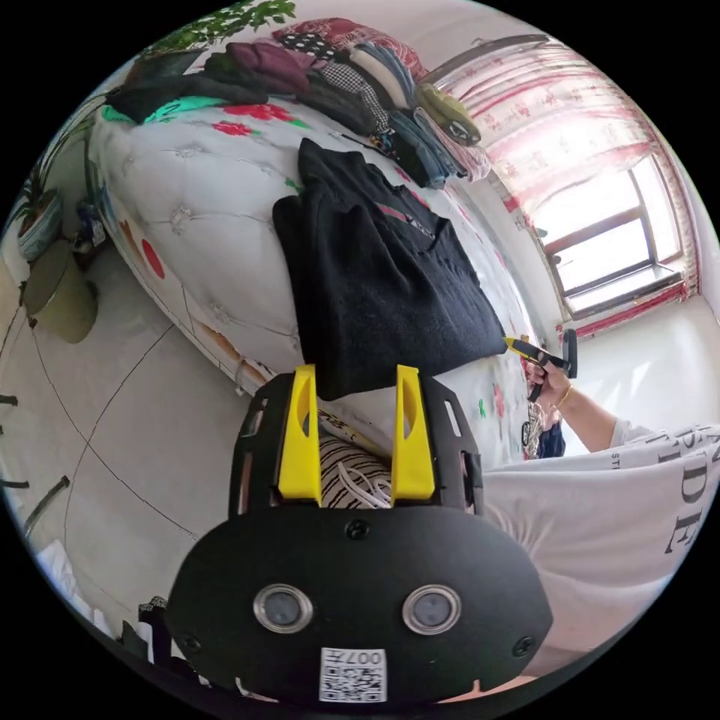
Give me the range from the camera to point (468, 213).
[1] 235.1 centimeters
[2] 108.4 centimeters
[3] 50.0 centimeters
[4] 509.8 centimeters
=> [2] 108.4 centimeters
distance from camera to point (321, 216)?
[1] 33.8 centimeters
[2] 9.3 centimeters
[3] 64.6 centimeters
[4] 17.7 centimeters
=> [4] 17.7 centimeters
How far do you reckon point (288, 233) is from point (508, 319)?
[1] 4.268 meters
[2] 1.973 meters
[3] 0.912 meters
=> [3] 0.912 meters
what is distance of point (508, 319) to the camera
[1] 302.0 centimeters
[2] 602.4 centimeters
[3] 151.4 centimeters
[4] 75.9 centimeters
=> [4] 75.9 centimeters
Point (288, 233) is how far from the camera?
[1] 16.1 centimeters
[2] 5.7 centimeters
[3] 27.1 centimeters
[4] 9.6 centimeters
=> [1] 16.1 centimeters
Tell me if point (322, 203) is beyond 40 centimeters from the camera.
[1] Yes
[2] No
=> [2] No
